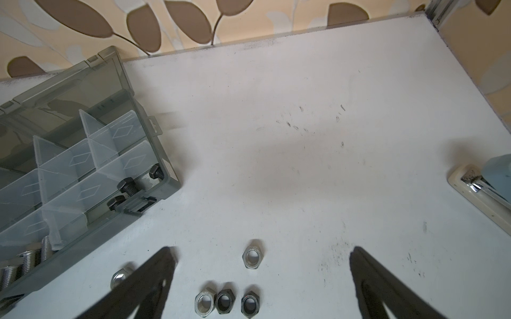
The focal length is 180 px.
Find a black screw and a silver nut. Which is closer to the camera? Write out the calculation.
Black screw: at (126, 186), depth ≈ 27.7 cm
Silver nut: at (205, 299), depth ≈ 22.4 cm
Compare the depths: 22.4 < 27.7
Closer to the camera: silver nut
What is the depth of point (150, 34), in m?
0.412
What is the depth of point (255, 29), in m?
0.422
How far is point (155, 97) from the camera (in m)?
0.371
